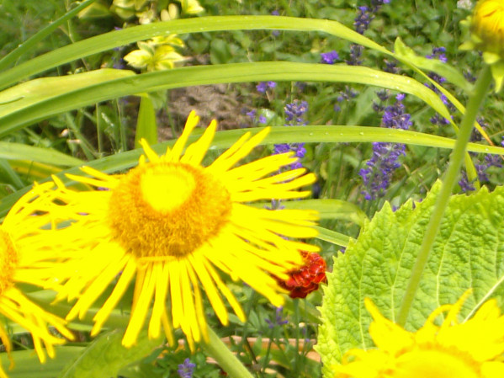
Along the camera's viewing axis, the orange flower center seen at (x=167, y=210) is 28 centimetres out.
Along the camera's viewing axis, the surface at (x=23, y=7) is 76 centimetres out.
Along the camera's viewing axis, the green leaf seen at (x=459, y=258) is 33 centimetres out.
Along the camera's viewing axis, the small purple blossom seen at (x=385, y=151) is 56 centimetres out.
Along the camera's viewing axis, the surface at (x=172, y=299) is 28 centimetres out.
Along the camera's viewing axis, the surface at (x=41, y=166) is 59 centimetres out.
